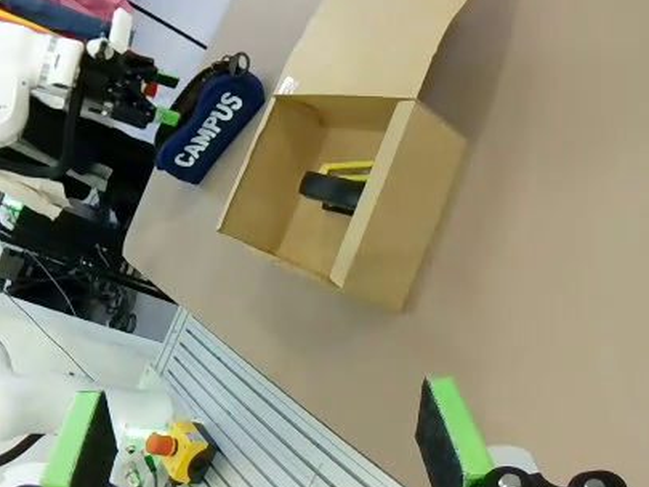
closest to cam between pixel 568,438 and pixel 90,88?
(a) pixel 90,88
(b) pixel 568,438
b
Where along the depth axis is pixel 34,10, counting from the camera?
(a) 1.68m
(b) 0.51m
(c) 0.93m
a
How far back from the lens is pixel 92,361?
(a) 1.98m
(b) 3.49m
a
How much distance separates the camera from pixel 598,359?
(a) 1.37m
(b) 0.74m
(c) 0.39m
c
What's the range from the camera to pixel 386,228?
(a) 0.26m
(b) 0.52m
b
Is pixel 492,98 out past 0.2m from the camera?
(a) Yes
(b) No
a
